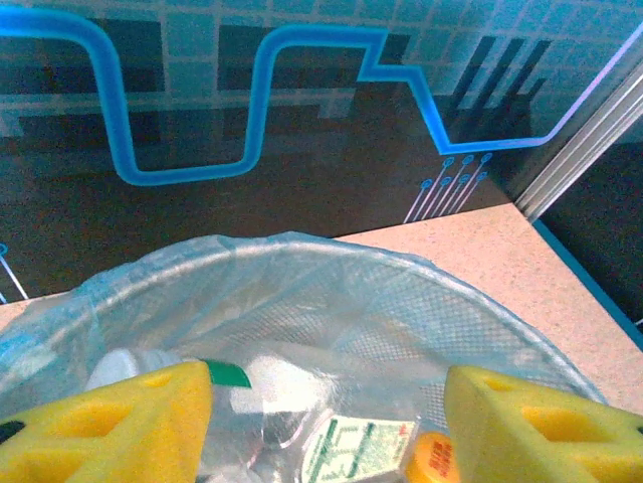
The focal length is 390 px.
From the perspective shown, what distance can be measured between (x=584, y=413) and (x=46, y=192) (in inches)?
15.28

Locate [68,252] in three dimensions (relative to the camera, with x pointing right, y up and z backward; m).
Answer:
(-0.253, -0.011, -0.388)

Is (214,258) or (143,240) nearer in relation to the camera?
(214,258)

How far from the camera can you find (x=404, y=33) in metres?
0.349

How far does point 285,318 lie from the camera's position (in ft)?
0.722

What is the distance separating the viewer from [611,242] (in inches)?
24.76

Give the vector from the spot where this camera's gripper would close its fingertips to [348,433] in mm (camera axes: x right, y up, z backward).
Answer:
(10, -49, -76)

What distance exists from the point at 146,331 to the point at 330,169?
331 millimetres

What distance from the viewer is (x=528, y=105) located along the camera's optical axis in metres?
0.508

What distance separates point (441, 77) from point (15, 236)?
1.442 ft

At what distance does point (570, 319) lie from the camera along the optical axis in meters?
0.581

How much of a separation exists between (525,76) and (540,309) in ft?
1.082

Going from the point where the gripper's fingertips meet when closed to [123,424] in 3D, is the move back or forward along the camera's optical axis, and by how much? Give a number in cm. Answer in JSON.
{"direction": "back", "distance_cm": 3.0}

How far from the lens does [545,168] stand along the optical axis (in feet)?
2.187

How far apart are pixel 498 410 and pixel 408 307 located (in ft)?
0.487

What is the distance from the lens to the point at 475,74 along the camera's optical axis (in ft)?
1.398

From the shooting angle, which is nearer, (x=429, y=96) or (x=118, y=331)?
(x=118, y=331)

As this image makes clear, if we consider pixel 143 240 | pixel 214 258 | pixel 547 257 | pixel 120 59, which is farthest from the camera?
pixel 547 257

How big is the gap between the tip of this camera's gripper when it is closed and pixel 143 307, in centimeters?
8.6

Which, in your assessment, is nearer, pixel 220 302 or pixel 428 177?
pixel 220 302

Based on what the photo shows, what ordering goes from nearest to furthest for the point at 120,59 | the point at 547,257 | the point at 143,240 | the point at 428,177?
the point at 120,59 → the point at 143,240 → the point at 428,177 → the point at 547,257

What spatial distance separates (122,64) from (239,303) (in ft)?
0.671

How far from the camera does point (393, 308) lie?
0.217 meters

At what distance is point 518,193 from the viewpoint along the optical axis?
0.712 m

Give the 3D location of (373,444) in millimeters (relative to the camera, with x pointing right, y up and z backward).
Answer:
(24, -94, -181)

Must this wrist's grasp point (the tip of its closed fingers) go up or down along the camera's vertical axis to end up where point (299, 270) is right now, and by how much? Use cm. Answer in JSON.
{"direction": "up", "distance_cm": 2.0}

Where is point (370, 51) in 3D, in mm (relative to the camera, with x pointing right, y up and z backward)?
(44, 170, -350)
